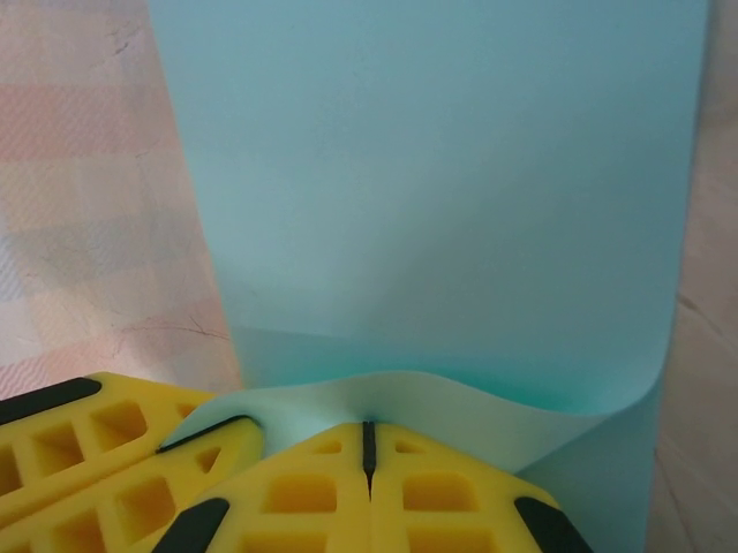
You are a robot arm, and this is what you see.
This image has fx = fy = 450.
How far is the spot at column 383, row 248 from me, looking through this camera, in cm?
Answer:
7.9
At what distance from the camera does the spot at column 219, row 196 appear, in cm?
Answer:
10.8
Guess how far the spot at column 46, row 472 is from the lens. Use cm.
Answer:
9.1
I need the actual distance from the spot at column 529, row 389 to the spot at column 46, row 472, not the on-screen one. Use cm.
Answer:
9.5
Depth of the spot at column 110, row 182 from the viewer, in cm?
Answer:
14.8
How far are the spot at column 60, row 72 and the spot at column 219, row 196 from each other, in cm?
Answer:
9.2
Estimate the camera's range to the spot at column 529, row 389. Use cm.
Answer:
6.8
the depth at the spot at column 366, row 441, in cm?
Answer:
8.1
